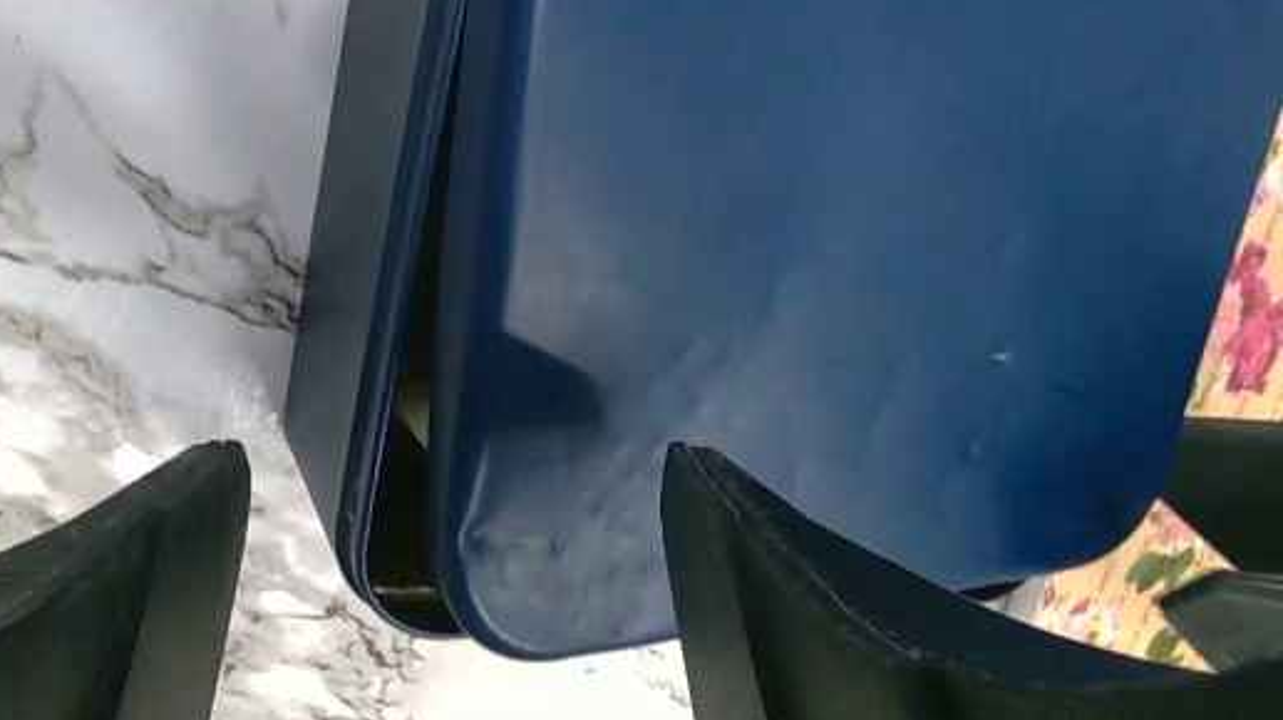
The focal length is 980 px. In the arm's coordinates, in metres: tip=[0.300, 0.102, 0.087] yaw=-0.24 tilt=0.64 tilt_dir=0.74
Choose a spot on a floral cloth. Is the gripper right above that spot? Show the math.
Floral cloth: at (1098, 604)
Spot straight below the gripper: (453, 467)
Error right in the picture ≈ 0.281 m
Error up in the picture ≈ -0.147 m
Picture right, in the arm's axes = (cos(yaw), sin(yaw)) = (cos(-0.24), sin(-0.24)) = (0.971, -0.238)
Picture up, in the arm's axes = (-sin(yaw), cos(yaw)) = (0.238, 0.971)
Move = error right * picture right + error up * picture up = 0.281 * (0.971, -0.238) + (-0.147) * (0.238, 0.971) = (0.238, -0.210) m
Goal = tip + move = (0.300, 0.102) + (0.238, -0.210) = (0.538, -0.108) m
Distance to move = sqrt(0.238^2 + (-0.210)^2) = 0.317 m
Lined up (within 0.02 m)? 0.317 >= 0.02, so no
